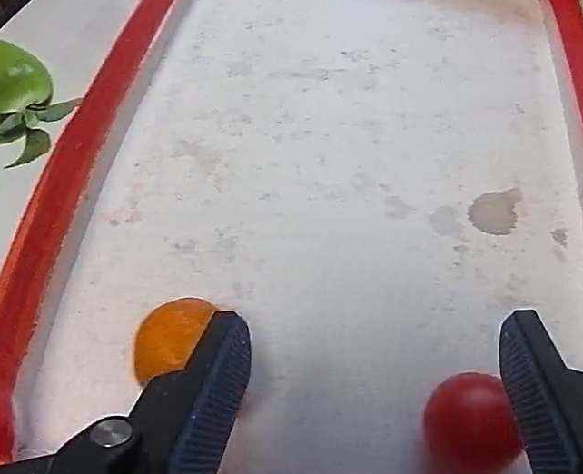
[request] How far back from the lens is the surface at (29, 34)? No need to be exact.
[reply] 231mm
[request] What is the true 3D distance from the surface at (29, 34) to the surface at (107, 35)? No need to be exact.
[reply] 39mm
[request] Looking at this photo, what's the depth of the surface at (478, 287)? No need to be exact.
[reply] 194mm
[request] Judging from the image, how far is the surface at (88, 202) from the surface at (280, 71)? No need to be exact.
[reply] 103mm
[request] Compare the depth of the surface at (280, 71) and the surface at (88, 202); which is closer to the camera?
[reply] The surface at (88, 202)
[request] The surface at (260, 148) — depth? No need to be exact.
[reply] 221mm
[request] Tell me how far into the scene the surface at (107, 35) sits, measured from the camera. No need to be exact.
[reply] 248mm
